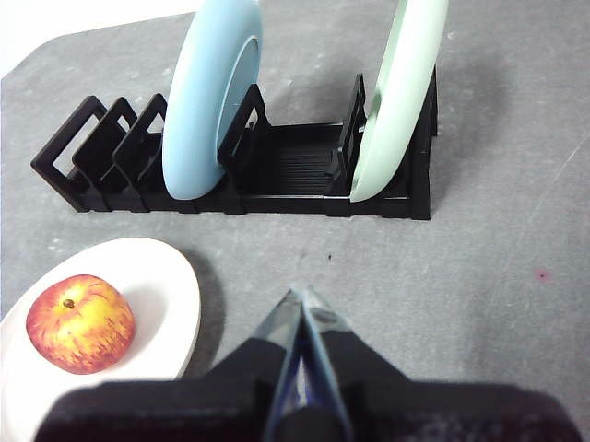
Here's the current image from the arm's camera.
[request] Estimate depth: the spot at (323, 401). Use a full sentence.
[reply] Along the camera's viewing axis, the spot at (323, 401) is 9.0 centimeters out.
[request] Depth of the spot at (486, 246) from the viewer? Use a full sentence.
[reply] The spot at (486, 246) sits 32.6 centimeters from the camera.
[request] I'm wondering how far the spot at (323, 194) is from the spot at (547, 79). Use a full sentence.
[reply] The vector from the spot at (547, 79) to the spot at (323, 194) has a length of 26.1 centimeters.
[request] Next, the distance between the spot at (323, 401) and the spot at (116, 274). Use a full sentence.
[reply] The actual distance between the spot at (323, 401) and the spot at (116, 274) is close to 35.8 centimeters.
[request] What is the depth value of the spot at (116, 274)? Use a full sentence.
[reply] From the lens, the spot at (116, 274) is about 39.8 centimeters away.
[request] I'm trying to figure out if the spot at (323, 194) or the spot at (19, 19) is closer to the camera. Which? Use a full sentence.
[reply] Of the spot at (19, 19) and the spot at (323, 194), the one nearer the lens is the spot at (323, 194).
